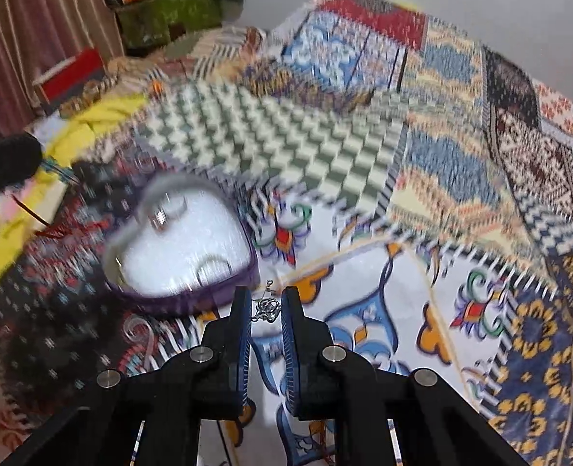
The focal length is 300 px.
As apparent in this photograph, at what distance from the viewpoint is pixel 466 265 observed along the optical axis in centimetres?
17.0

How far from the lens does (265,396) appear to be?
0.503ft

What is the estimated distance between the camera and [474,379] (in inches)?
5.70

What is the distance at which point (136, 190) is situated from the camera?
0.771 feet

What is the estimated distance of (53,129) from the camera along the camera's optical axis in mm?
562

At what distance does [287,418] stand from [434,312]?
107mm

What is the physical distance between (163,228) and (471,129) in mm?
409

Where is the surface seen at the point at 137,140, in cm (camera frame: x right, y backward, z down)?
(-14.0, -24.8, -8.8)

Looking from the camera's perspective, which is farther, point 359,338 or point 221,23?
point 221,23

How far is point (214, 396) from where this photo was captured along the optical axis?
65 millimetres

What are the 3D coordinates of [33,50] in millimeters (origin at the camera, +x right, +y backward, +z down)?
(-1307, -904, -960)

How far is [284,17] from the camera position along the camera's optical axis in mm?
1276

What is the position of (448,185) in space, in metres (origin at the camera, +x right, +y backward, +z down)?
(0.141, -0.230, -0.039)

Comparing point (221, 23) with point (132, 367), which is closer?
point (132, 367)

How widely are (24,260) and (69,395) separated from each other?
5.52 inches

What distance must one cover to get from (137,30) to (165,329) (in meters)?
1.669

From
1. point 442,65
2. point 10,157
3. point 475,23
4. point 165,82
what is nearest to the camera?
point 10,157

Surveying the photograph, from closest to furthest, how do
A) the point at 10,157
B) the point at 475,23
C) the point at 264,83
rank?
the point at 10,157 < the point at 264,83 < the point at 475,23

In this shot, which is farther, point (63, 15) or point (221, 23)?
point (221, 23)

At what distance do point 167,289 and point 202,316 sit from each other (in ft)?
0.097

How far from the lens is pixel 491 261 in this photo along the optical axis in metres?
0.170

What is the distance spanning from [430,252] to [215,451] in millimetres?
177

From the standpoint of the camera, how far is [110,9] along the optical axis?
3.564 ft
